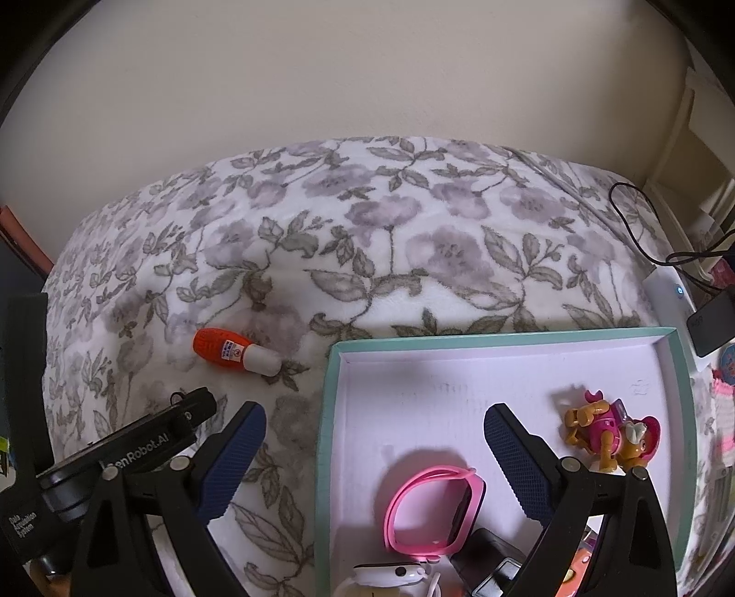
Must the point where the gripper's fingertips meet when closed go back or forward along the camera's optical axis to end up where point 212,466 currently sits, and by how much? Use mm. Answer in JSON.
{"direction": "back", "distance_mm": 64}

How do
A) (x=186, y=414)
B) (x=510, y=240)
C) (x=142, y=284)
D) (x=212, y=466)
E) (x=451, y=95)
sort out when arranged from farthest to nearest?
(x=451, y=95) → (x=142, y=284) → (x=510, y=240) → (x=186, y=414) → (x=212, y=466)

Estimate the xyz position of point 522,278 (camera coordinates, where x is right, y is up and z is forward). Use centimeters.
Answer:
(12.0, 3.6, 20.2)

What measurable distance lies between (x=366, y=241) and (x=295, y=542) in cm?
23.6

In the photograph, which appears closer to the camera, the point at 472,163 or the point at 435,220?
the point at 435,220

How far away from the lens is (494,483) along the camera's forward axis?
141 millimetres

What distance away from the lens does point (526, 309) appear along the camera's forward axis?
0.19 m

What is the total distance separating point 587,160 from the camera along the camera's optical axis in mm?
295

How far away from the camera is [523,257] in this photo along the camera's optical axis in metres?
0.21

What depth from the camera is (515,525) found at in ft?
0.41

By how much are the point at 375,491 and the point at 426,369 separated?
3.29 inches

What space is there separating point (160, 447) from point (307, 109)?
0.41 m

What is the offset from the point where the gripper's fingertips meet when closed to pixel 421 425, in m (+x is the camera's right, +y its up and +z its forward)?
(0.028, -0.026, 0.034)

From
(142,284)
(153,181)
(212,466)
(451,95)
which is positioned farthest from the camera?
(153,181)

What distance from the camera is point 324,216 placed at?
0.25 metres

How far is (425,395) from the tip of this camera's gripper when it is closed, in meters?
0.05

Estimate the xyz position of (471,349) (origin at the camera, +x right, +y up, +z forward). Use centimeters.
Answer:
(6.1, -1.6, 16.8)

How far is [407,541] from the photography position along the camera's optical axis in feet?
0.43

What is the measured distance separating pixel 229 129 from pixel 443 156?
1.058 ft

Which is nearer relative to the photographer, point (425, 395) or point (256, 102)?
point (425, 395)

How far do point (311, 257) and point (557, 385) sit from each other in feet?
0.71

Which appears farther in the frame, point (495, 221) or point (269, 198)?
point (269, 198)

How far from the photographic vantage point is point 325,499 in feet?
0.43

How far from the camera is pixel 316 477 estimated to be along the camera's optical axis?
13.2 cm

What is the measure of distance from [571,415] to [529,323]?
7.4 cm

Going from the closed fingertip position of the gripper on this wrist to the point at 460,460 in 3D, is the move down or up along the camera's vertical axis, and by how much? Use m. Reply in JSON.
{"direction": "down", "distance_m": 0.046}

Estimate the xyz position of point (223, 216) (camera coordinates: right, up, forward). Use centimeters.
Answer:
(-17.2, 12.3, 27.6)
